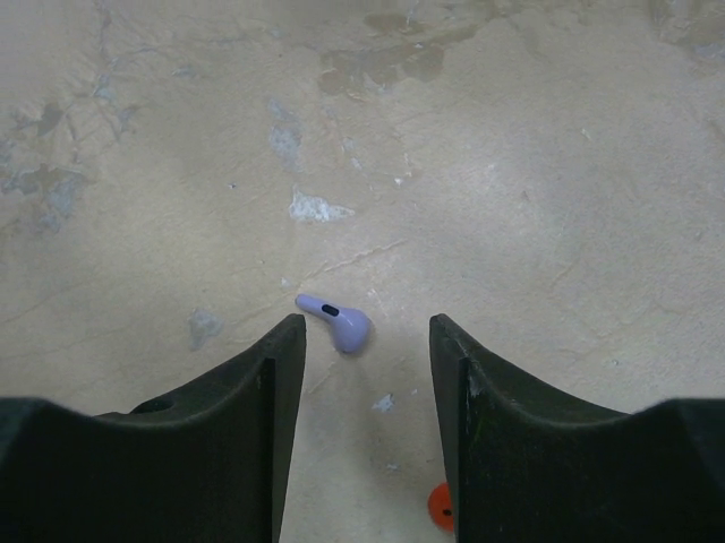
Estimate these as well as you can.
How far back from the lens is the spot at pixel x=441, y=145 in millimetres? Around 188 mm.
How far back from the lens is the spot at pixel x=469, y=453 in millimetres? Around 90 mm.
How far back from the lens is the spot at pixel x=451, y=433 in millimetres? Around 110 mm.
How far back from the lens is the spot at pixel x=674, y=216 in millimetres? Around 163 mm.
